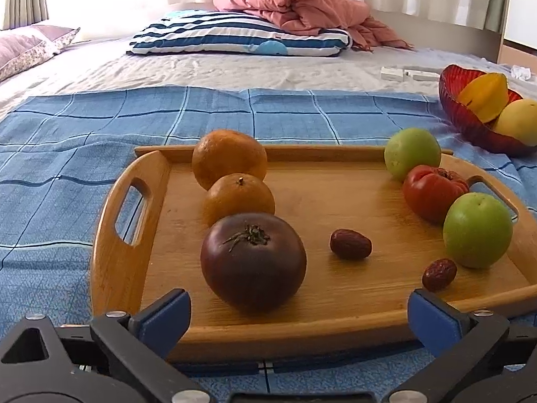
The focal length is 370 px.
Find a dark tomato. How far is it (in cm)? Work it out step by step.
Position in the image: (253, 260)
Edge pixels: (218, 220), (288, 300)
Apparent size = sqrt((288 - 218)^2 + (300 - 220)^2) = 106 px
Actual size ≈ 6.3 cm
Distance = focal length * actual size / apparent size = 370 * 6.3 / 106 = 22.0 cm
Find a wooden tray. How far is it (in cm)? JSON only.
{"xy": [353, 322], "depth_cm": 19.7}
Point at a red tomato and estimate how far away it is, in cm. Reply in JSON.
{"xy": [433, 193], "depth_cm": 30.4}
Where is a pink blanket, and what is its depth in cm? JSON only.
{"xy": [299, 7], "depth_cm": 101.5}
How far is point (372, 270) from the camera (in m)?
0.27
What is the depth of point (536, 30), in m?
1.23
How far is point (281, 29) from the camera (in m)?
1.04
